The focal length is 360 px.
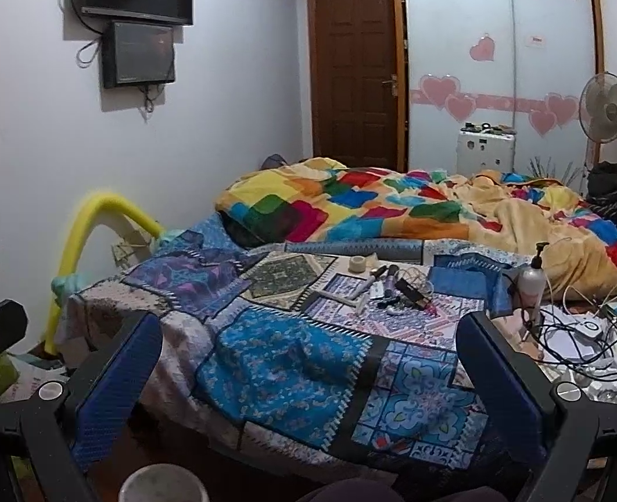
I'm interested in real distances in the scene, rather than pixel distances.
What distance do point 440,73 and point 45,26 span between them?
2.305 meters

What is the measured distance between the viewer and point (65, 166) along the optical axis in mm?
1109

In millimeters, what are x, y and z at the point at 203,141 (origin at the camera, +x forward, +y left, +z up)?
(1915, 603, 615)

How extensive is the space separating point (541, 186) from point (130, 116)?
6.172ft

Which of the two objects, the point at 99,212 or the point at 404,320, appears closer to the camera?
the point at 404,320

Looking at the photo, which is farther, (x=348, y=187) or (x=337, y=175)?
(x=337, y=175)

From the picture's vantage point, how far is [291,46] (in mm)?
2806

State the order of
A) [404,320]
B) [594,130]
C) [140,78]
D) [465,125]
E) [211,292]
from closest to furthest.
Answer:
[404,320]
[211,292]
[140,78]
[594,130]
[465,125]

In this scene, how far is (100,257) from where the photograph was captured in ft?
4.407

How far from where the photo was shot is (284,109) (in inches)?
113.35

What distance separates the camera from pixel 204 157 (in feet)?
6.433

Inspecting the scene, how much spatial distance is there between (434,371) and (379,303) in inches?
7.58

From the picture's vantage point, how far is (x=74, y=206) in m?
1.186

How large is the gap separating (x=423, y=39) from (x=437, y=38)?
0.341ft

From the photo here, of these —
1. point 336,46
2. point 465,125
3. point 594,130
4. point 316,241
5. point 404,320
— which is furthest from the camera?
point 336,46

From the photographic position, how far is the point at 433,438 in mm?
470

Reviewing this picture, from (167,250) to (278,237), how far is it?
0.336 m

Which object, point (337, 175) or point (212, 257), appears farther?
point (337, 175)

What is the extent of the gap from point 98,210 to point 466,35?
2410mm

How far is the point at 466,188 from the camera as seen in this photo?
1380mm

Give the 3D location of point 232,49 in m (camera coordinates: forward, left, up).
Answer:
(2.007, 0.495, 1.281)

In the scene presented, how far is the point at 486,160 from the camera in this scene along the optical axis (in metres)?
1.913

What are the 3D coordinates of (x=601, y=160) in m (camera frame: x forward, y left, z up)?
(1.720, -1.941, 0.537)
